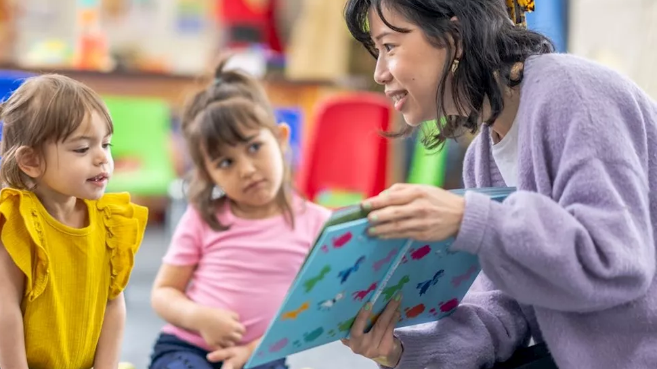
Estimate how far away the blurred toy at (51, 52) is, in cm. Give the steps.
Endpoints: (24, 53), (72, 53)
True size ≈ 17.5 cm
Apparent size = 72 - 24 = 48 px
Focal length ≈ 970 px
Distance from the camera = focal length × true size / apparent size = 970 × 17.5 / 48 = 353.6 cm
